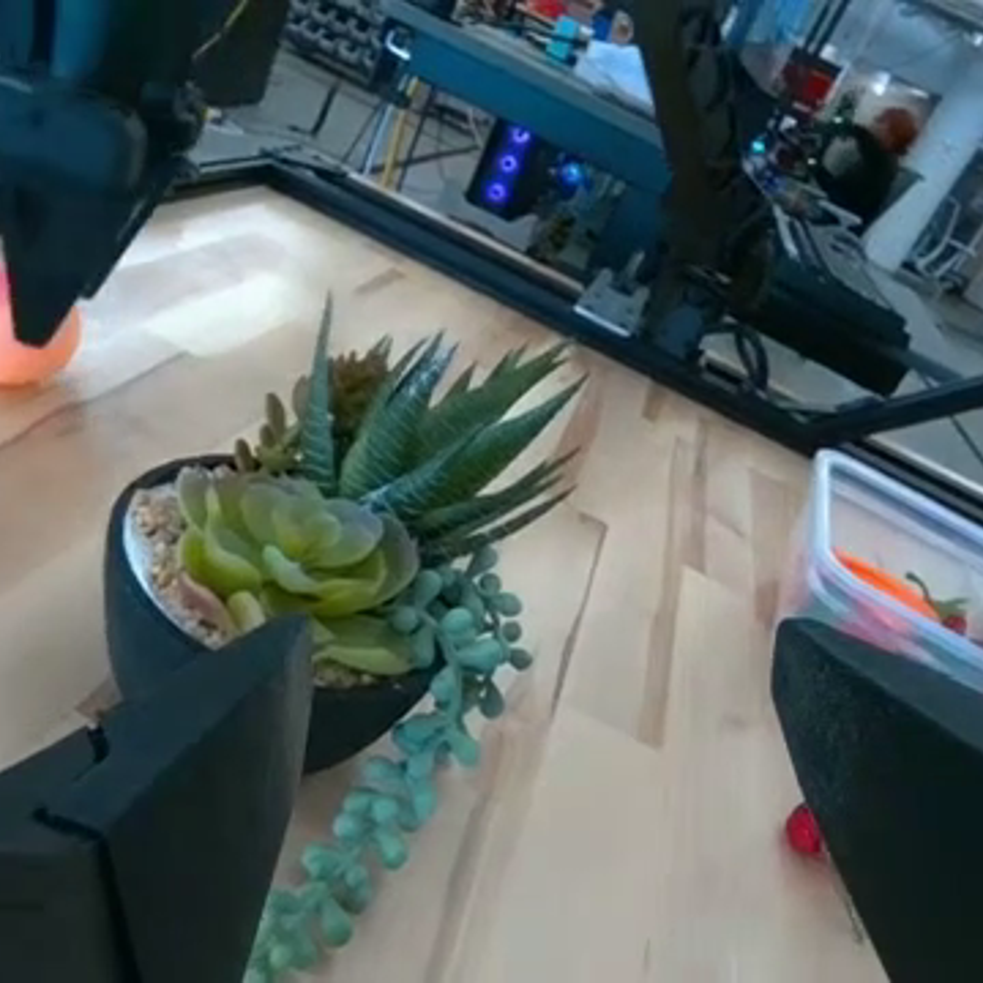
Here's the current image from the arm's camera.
Operator: What's the approach-axis offset to the succulent pot at (x=151, y=645) from the fingertips?
Robot: 0.092 meters
Operator: The potted succulent at (x=323, y=522) sideways from the fingers: how far?
Robot: Left 0.047 meters
Operator: Is the closest approach of the TCP's axis to the succulent pot at (x=151, y=645) within 0.043 meters? Return a boolean.
Robot: False
Operator: How much more forward travel do the fingers need to be level with the potted succulent at (x=323, y=522)?
Robot: 0.113 meters
